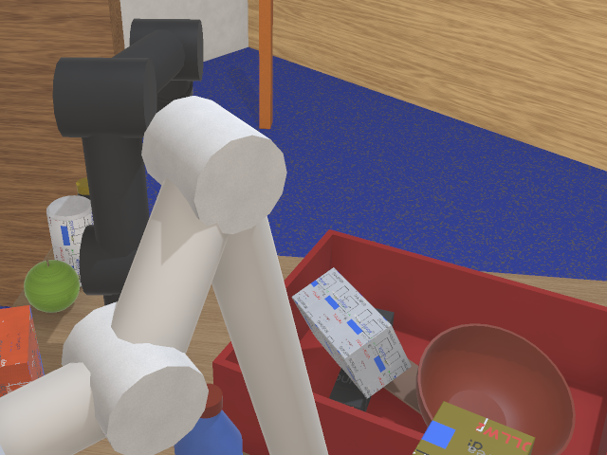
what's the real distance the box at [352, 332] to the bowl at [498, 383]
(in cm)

20.4 centimeters

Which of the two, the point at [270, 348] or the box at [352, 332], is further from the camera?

The box at [352, 332]

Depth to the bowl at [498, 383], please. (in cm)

93.4 centimeters

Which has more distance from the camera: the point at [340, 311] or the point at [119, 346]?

The point at [340, 311]

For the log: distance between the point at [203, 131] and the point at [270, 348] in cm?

16.1 centimeters

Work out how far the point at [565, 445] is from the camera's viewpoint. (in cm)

83.2 centimeters

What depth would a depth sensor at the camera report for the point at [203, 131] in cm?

40.1 centimeters

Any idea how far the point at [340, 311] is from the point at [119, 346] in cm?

52.2 centimeters

